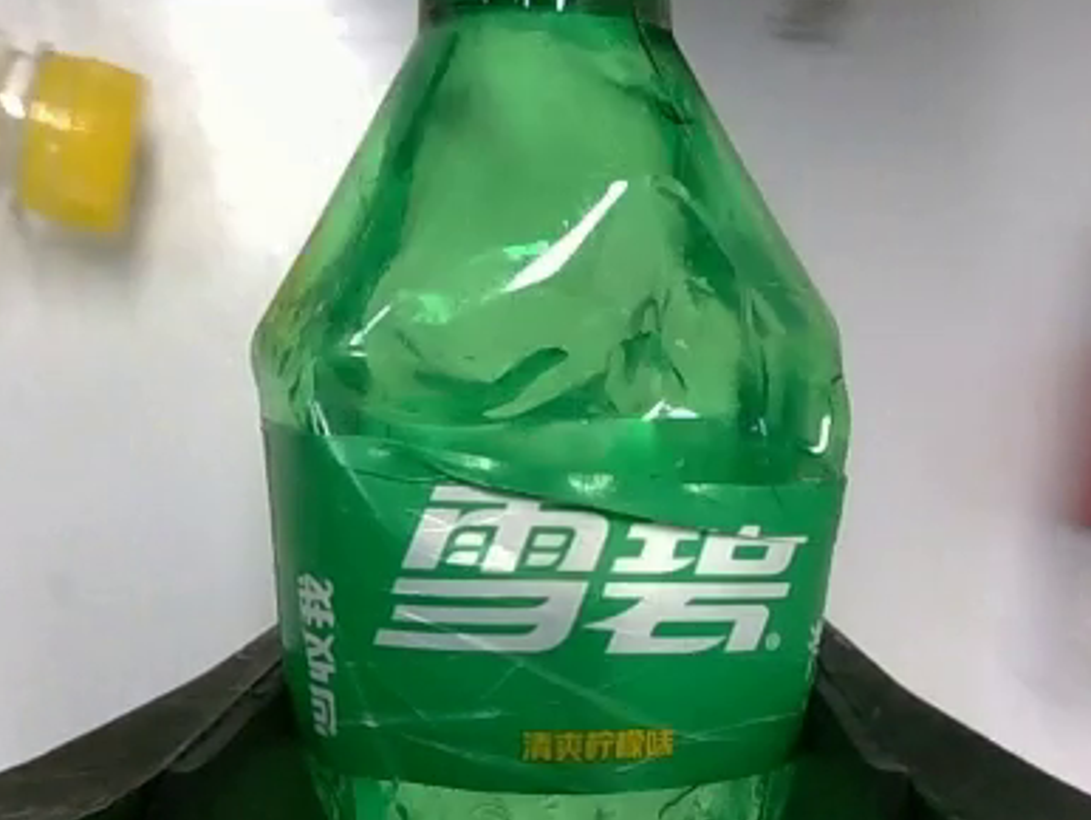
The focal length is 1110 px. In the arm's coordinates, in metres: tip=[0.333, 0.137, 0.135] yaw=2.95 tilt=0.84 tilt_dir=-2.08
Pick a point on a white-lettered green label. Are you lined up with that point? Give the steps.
White-lettered green label: at (555, 566)
Spot straight below the gripper: (563, 614)
Offset right in the picture ≈ -0.019 m
Offset up in the picture ≈ 0.017 m
Picture right, in the arm's axes = (cos(yaw), sin(yaw)) = (cos(2.95), sin(2.95)) = (-0.982, 0.190)
Picture up, in the arm's axes = (-sin(yaw), cos(yaw)) = (-0.190, -0.982)
Move = offset right · picture right + offset up · picture up = -0.019 · (-0.982, 0.190) + 0.017 · (-0.190, -0.982) = (0.015, -0.020) m
New position = tip + move = (0.333, 0.137) + (0.015, -0.020) = (0.348, 0.117) m
Length of the move = √(0.015² + (-0.020)²) = 0.025 m
Lined up (within 0.02 m)? 0.025 ≥ 0.02, so no
